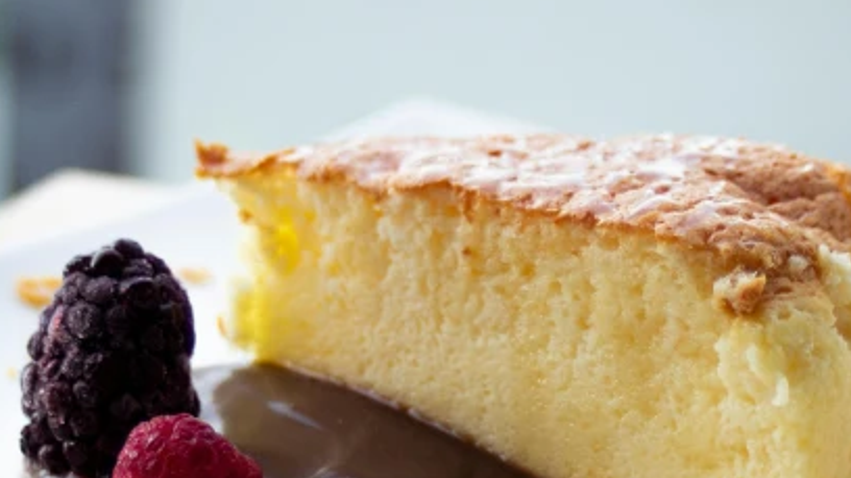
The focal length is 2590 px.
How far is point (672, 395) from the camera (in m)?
0.315
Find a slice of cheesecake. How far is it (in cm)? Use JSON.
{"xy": [610, 318], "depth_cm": 31.6}
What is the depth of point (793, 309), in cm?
30.0
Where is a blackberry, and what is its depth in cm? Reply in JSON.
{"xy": [105, 360], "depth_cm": 31.4}
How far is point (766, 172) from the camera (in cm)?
32.8
